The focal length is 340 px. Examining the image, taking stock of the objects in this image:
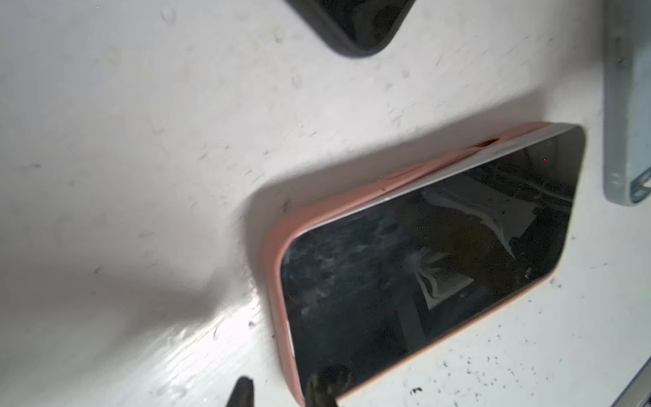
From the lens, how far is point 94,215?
83mm

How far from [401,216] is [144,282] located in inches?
3.39

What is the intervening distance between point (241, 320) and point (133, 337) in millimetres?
34

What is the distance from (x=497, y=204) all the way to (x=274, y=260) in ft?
0.313

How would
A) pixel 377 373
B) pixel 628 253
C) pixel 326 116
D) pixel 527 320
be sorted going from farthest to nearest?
pixel 628 253 → pixel 527 320 → pixel 377 373 → pixel 326 116

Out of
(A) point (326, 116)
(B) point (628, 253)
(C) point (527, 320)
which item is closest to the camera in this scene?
(A) point (326, 116)

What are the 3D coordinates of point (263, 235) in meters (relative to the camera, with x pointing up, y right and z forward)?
(-0.010, -0.021, 0.111)

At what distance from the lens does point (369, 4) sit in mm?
102

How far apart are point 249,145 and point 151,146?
0.028 m

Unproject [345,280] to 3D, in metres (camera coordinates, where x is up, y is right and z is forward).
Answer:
(-0.024, 0.006, 0.118)

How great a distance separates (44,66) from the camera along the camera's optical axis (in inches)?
2.78

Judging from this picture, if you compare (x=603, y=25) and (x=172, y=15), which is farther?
(x=603, y=25)

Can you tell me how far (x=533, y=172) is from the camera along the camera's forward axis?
0.496 ft

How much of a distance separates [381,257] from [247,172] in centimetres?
5.5

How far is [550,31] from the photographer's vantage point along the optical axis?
0.156 m

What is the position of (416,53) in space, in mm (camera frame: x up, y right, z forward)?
(49, 31, 123)

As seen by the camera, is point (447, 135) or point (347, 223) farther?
point (447, 135)

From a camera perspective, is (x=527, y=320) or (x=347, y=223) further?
(x=527, y=320)

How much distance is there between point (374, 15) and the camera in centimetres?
10.3

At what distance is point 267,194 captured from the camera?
0.351 feet

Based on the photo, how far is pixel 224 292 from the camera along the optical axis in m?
0.108

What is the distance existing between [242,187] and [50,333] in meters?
0.066

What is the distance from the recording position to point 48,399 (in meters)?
0.088
